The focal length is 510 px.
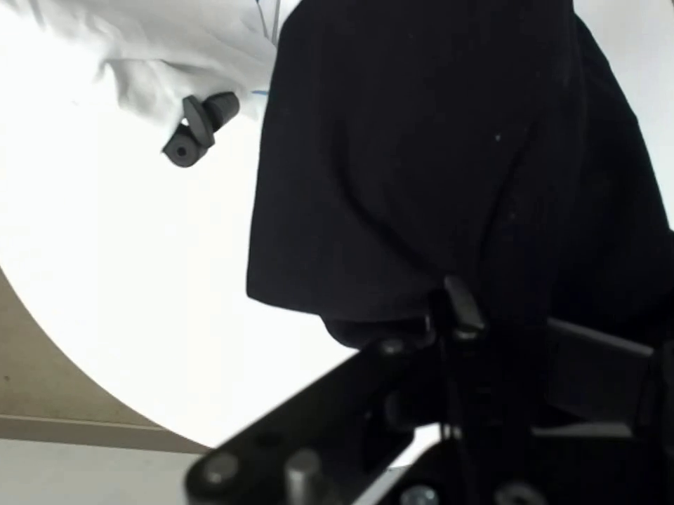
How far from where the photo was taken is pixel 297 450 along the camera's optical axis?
0.295ft

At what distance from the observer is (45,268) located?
0.763 meters

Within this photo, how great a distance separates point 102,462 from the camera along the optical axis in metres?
1.753

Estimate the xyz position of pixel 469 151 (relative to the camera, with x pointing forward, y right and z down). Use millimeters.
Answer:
(170, 45, -34)

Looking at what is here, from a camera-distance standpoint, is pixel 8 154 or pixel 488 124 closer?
pixel 488 124

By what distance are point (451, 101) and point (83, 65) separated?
0.292 metres

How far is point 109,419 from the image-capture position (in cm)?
194.3

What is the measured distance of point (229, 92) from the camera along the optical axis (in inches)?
17.04

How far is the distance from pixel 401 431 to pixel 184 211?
60.8 cm

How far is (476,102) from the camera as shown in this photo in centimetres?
17.0

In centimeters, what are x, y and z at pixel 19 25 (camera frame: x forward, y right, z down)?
(34.7, -20.1, -14.5)

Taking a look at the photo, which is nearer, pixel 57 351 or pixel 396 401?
pixel 396 401

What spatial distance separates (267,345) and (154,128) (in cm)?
44.3

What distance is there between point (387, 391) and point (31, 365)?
208.6 centimetres

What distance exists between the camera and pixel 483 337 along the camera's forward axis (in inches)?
4.89

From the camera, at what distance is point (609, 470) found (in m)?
0.083

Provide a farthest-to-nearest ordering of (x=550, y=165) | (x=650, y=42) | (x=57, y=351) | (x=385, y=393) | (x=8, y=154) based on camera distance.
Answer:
(x=57, y=351) > (x=8, y=154) > (x=650, y=42) > (x=550, y=165) > (x=385, y=393)
